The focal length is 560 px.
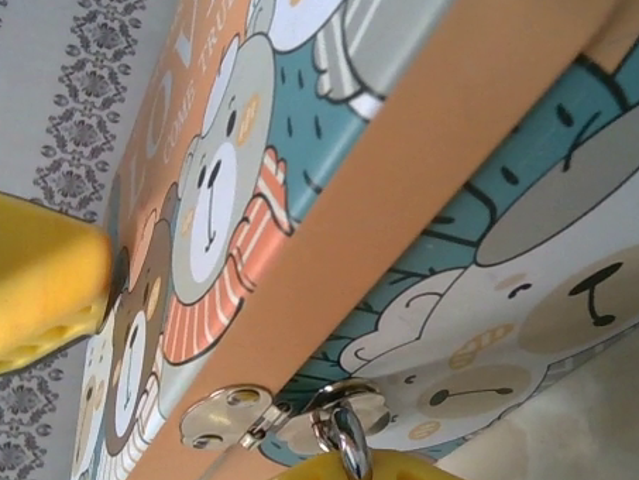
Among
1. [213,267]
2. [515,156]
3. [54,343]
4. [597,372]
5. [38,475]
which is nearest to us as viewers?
[515,156]

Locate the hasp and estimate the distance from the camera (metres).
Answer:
(230,415), 0.086 metres

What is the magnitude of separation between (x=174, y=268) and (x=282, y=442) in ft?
0.12

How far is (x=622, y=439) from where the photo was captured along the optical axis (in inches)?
3.67

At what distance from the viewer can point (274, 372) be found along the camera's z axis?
79 millimetres

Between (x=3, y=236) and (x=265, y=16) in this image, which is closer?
(x=265, y=16)

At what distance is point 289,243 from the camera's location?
61 mm

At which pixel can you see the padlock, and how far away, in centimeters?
(349,439), 8.4 centimeters

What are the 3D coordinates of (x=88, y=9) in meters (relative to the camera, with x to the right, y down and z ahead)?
(-0.265, -0.264, 0.666)

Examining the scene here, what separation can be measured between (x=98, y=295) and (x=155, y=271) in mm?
44

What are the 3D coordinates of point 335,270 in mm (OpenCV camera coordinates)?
(2, 4, 65)

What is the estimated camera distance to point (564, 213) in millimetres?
65

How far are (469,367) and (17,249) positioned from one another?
0.411ft

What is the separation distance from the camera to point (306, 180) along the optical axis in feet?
0.19

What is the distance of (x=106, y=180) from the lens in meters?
0.66

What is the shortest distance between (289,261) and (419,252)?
1.6cm

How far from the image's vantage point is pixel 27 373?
1.978 feet

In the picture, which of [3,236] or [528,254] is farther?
[3,236]

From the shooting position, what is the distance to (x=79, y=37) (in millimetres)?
659
